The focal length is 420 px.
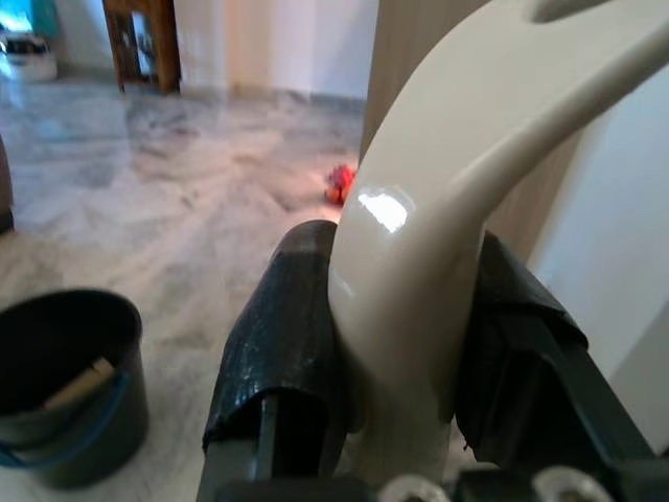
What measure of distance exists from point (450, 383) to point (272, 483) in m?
0.032

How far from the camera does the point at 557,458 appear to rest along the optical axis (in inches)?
3.19

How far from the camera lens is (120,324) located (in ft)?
2.691

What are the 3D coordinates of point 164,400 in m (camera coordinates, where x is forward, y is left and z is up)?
(0.927, 0.375, -0.332)

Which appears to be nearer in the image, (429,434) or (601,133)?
(429,434)

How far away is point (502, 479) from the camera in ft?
0.212

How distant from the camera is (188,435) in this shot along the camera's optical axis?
0.867 meters

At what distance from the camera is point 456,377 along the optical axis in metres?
0.070

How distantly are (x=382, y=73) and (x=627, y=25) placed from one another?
2.844 feet

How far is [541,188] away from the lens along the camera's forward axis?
0.926 metres

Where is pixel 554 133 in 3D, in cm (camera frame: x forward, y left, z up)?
(7.4, -3.9, 2.0)

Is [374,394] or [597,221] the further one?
[597,221]

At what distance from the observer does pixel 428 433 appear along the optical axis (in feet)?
0.235

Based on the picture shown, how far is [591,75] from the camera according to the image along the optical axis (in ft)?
0.225

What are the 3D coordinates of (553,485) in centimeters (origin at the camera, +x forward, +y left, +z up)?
(6.6, -3.4, -3.7)

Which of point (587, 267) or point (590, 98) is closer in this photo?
point (590, 98)

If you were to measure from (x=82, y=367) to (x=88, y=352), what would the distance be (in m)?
0.034

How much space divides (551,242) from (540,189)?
117 mm

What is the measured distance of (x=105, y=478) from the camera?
79.5 cm

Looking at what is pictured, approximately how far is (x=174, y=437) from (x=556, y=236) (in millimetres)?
907
